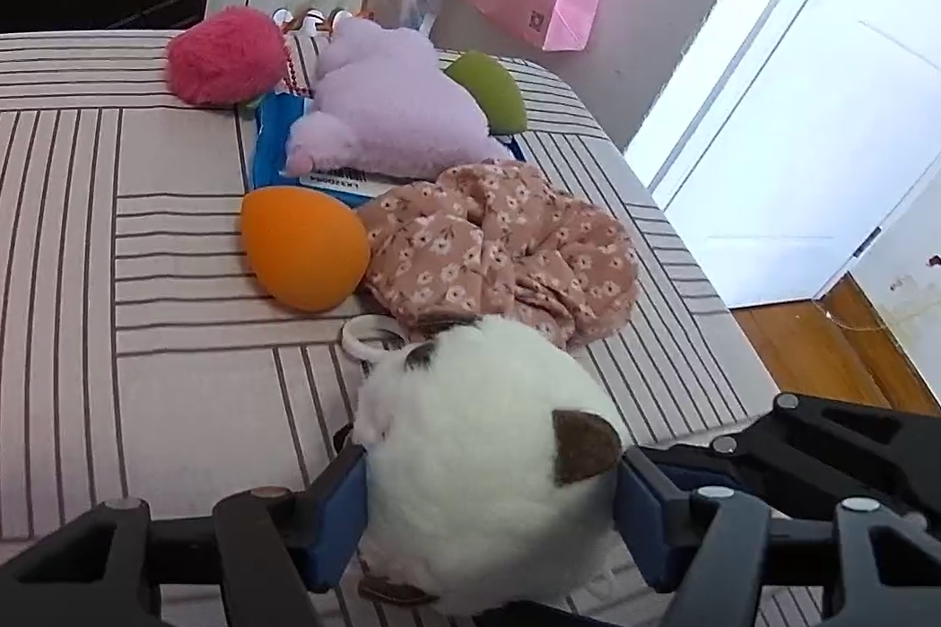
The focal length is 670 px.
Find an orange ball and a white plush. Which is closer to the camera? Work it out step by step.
Orange ball: pixel (305, 246), depth ≈ 21.7 cm
White plush: pixel (470, 521), depth ≈ 14.2 cm
Comparison: 14.2 < 21.7
Answer: white plush
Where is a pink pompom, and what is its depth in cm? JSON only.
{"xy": [230, 59], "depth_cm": 26.5}
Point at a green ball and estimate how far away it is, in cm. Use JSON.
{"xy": [505, 96], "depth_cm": 32.7}
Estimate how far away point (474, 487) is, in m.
0.14
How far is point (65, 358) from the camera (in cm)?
18.4
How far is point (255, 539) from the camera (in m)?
0.09
